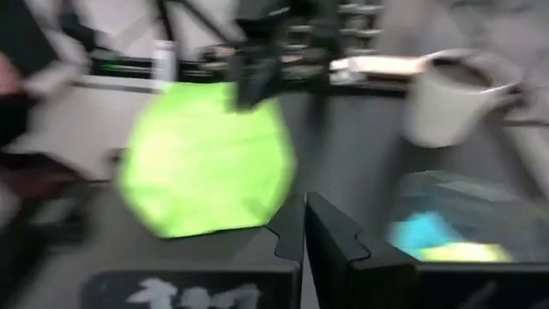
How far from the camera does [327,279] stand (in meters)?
0.07

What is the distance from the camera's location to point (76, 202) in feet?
1.38

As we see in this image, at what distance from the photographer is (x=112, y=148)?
54.3 cm

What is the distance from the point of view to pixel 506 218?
433mm

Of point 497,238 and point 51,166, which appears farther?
point 51,166

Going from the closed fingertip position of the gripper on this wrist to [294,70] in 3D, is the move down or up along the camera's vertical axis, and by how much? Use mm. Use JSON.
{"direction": "up", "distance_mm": 136}

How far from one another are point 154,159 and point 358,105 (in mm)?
440

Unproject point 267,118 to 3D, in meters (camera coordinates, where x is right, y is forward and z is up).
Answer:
(-0.018, 0.584, 0.078)

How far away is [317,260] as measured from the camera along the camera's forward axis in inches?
3.26

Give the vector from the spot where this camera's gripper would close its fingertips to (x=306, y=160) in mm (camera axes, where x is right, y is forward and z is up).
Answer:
(46, 408, 9)

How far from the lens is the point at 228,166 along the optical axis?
0.50 m

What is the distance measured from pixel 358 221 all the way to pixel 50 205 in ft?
1.50

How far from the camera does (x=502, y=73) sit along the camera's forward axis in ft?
1.48

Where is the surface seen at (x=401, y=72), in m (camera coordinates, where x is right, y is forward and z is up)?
(0.312, 0.689, 0.208)

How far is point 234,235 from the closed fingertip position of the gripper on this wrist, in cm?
33.3

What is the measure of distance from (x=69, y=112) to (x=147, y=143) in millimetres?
243

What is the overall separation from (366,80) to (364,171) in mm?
274

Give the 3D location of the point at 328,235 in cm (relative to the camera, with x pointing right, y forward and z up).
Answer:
(1.4, 7.1, -2.0)

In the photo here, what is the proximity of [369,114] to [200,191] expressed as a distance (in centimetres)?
38.5

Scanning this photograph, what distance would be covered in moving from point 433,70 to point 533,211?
0.28 meters

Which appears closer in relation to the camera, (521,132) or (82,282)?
(82,282)

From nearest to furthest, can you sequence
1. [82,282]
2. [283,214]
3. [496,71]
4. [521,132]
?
1. [283,214]
2. [82,282]
3. [496,71]
4. [521,132]

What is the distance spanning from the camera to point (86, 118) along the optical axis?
606 millimetres

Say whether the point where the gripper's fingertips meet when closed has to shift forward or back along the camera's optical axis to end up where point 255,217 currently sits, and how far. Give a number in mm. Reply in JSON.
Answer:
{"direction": "forward", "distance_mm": 323}

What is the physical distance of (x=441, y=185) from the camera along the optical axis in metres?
0.47

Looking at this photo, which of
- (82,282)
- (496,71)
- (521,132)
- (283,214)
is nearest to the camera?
(283,214)
